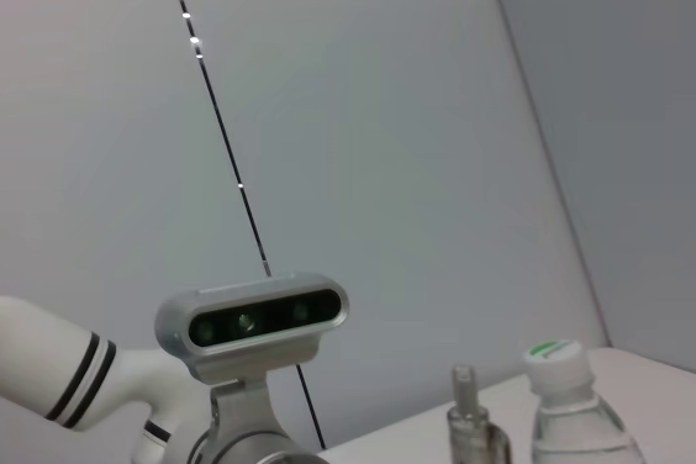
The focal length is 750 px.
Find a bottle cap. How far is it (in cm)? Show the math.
Position in the image: (557, 365)
Edges: (529, 374), (587, 357)
Size in pixels = √((587 − 529)² + (374 − 357)²) = 60 px
Real size ≈ 3.0 cm
Depth = focal length × real size / size in pixels = 750 × 3.0 / 60 = 37.5 cm
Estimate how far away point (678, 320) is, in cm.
74.1
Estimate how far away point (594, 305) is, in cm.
88.1
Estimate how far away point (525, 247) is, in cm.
87.4
